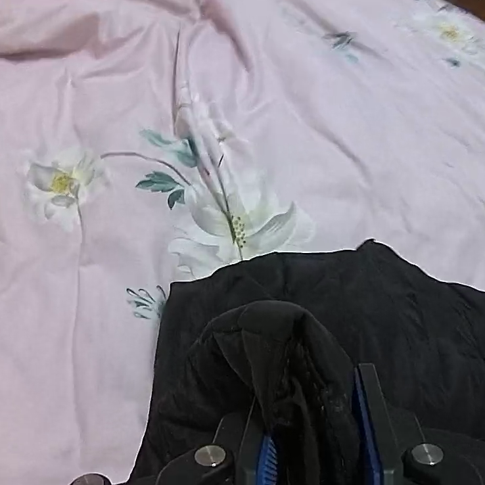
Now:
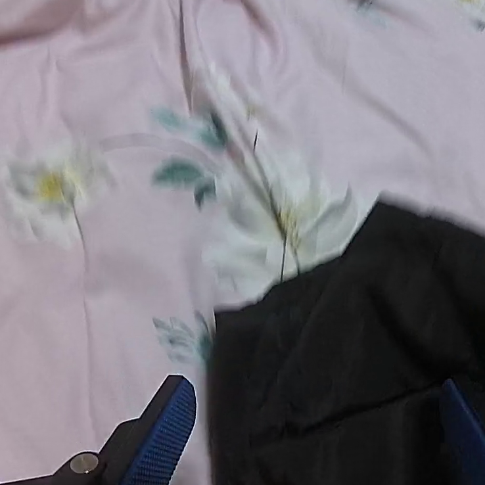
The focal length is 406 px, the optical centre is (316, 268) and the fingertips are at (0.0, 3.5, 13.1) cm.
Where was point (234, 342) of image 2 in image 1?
[181, 306]
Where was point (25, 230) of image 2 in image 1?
[39, 213]
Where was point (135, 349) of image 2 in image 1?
[112, 307]
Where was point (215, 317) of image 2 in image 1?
[170, 288]
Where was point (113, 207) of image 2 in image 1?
[106, 202]
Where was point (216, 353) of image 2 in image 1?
[166, 311]
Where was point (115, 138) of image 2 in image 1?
[113, 152]
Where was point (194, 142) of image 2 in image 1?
[172, 158]
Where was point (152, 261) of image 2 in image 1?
[131, 245]
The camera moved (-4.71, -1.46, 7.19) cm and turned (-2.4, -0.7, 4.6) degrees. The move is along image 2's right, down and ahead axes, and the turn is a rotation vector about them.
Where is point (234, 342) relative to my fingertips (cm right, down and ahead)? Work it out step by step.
In image 1: (181, 306)
Lens distortion: too large to triangulate
Estimated depth ≈ 19.8 cm
Right of the camera = (x - centre x) * depth / focal length = (234 - 316) * 19.8 / 406 = -4.0 cm
Down from the camera = (y - centre y) * depth / focal length = (342 - 268) * 19.8 / 406 = 3.6 cm
Offset = (right, down, depth) - fingertips = (-4.0, 3.6, 19.8) - (0.0, 3.5, 13.1) = (-4.0, 0.1, 6.7) cm
Would the fingertips close on that exact spot? no
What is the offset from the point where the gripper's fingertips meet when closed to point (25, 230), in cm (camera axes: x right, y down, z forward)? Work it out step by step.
In image 1: (39, 213)
Lens distortion: too large to triangulate
Estimated depth ≈ 20.2 cm
Right of the camera ≈ -17.9 cm
Down from the camera ≈ -2.3 cm
Offset = (right, down, depth) - fingertips = (-17.9, -2.3, 20.2) - (0.0, 3.5, 13.1) = (-17.9, -5.8, 7.1) cm
Would the fingertips close on that exact spot? no
